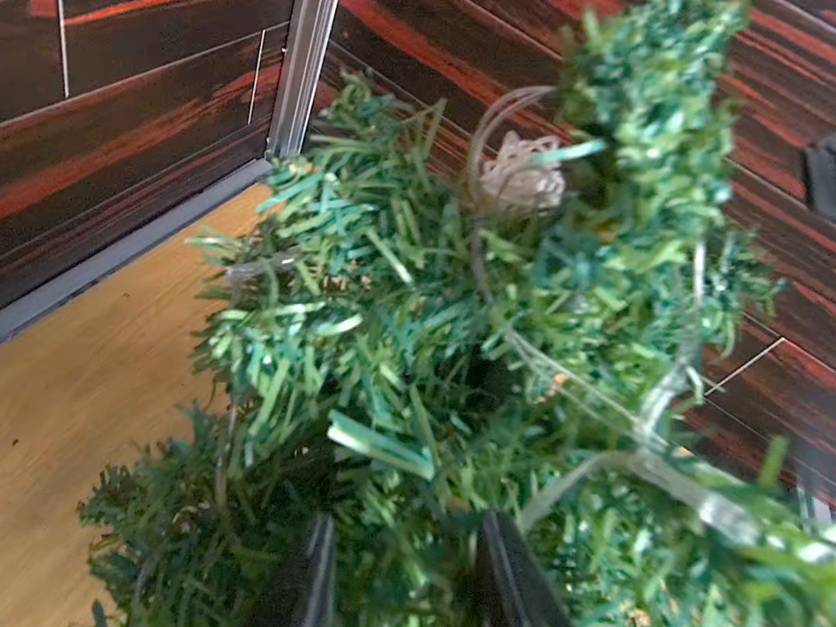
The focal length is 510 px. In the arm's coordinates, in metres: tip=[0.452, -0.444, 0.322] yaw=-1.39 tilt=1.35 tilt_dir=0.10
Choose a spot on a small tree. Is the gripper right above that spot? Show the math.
Small tree: at (452, 337)
Going straight down, the gripper lands: below the picture
Gap right in the picture ≈ 0.012 m
Gap up in the picture ≈ 0.042 m
Picture right, in the arm's axes = (cos(yaw), sin(yaw)) = (cos(-1.39), sin(-1.39)) = (0.180, -0.984)
Picture up, in the arm's axes = (-sin(yaw), cos(yaw)) = (0.984, 0.180)
Move = gap right × picture right + gap up × picture up = 0.012 × (0.180, -0.984) + 0.042 × (0.984, 0.180) = (0.043, -0.004) m
Target = tip + move = (0.452, -0.444) + (0.043, -0.004) = (0.495, -0.448) m
Length of the move = √(0.043² + (-0.004)²) = 0.043 m
Lined up (within 0.02 m)? 0.043 ≥ 0.02, so no
